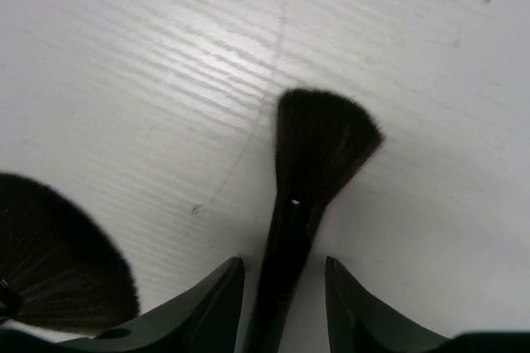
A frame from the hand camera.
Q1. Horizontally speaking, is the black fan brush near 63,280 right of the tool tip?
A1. No

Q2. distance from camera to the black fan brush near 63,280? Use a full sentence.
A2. The black fan brush near 63,280 appears at a camera distance of 14.5 cm.

